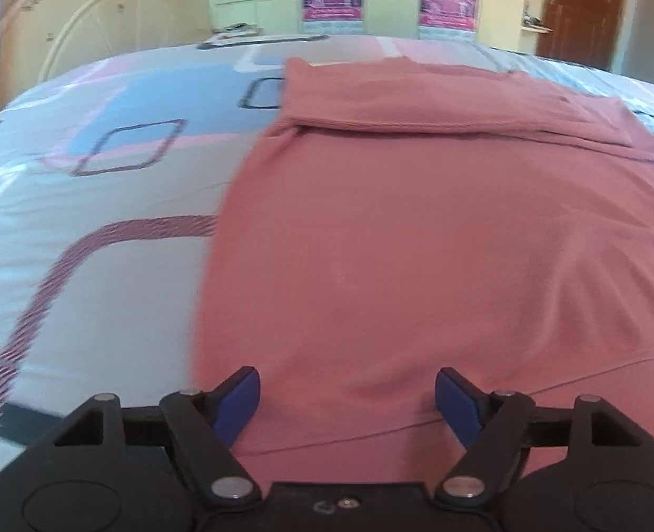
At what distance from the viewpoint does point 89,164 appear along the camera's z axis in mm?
318

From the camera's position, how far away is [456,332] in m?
0.166

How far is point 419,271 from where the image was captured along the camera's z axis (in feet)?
0.640

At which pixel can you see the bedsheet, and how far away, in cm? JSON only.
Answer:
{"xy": [69, 250], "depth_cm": 22.8}

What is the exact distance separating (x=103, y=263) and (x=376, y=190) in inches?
7.13

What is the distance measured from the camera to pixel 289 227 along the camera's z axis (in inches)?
8.89

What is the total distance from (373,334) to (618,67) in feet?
12.907

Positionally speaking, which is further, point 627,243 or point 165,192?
point 165,192

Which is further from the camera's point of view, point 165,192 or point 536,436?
point 165,192

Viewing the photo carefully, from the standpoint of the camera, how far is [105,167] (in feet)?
1.009

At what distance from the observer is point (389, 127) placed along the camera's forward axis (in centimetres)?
31.7

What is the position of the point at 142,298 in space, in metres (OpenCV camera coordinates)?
(-0.100, 0.017, 0.196)

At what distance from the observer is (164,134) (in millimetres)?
350

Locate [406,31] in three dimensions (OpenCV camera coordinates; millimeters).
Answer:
(497, -1551, 2211)

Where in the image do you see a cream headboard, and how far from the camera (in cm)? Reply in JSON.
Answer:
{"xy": [94, 34], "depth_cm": 98.2}

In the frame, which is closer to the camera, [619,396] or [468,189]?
[619,396]

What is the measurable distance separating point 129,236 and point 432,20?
261.6 centimetres

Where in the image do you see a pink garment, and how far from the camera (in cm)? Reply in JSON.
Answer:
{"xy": [437, 250], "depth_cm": 20.6}

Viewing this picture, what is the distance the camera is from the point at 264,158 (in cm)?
28.4

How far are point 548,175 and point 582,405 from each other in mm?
236
